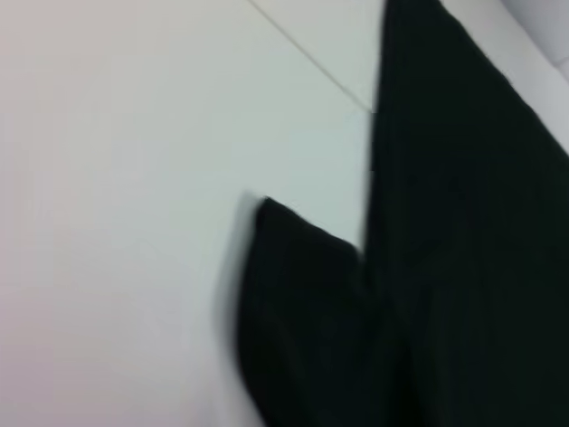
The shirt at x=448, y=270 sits 37.3 cm from the camera.
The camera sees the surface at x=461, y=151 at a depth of 48.5 cm.
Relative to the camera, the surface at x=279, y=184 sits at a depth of 29.1 cm.
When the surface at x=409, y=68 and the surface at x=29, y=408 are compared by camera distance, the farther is the surface at x=409, y=68.
